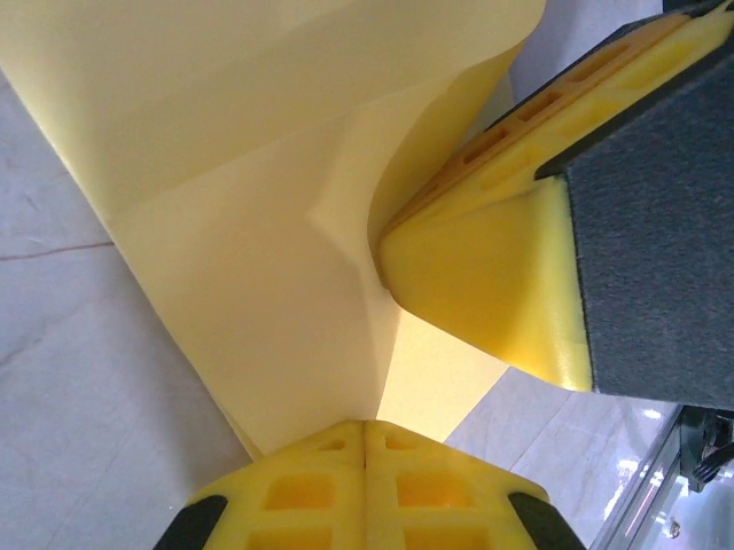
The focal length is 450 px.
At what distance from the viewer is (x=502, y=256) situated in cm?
6.4

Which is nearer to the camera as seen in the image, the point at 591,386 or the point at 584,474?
the point at 591,386

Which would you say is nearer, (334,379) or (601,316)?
(601,316)

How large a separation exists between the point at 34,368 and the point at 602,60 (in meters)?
0.103

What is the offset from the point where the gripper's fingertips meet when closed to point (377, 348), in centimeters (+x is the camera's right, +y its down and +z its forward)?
(0.3, -2.0, 0.1)

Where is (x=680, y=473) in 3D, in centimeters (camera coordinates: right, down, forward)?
(20.4, 12.6, 28.4)

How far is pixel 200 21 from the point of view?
0.061 m

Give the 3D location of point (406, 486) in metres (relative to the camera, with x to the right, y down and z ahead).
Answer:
(0.007, 0.033, 0.071)

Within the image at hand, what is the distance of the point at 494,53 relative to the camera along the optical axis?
104 mm

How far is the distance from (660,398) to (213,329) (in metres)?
0.068

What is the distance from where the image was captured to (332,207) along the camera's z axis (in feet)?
0.262

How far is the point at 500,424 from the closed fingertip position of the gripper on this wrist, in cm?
5.8

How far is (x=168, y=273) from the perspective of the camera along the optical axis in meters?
0.064

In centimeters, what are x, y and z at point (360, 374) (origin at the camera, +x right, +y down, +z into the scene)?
(0.0, 2.0, 9.2)

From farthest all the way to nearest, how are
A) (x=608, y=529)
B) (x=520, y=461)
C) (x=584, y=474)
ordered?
(x=608, y=529) → (x=584, y=474) → (x=520, y=461)

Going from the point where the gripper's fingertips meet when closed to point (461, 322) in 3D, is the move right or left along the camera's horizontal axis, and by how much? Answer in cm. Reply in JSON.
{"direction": "right", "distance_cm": 1.7}

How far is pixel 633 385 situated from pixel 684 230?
24 millimetres

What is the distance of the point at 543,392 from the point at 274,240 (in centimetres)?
11.2

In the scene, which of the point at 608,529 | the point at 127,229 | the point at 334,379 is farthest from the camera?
the point at 608,529

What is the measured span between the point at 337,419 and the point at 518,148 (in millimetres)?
61

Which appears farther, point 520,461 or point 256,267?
point 520,461

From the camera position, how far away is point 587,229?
5.7cm

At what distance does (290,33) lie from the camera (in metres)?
0.070

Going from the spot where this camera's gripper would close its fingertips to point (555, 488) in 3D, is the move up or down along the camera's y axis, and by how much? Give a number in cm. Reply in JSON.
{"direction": "down", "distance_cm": 4.4}

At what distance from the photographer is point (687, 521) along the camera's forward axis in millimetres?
318

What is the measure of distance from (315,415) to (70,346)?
44mm

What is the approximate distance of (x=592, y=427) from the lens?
0.178 metres
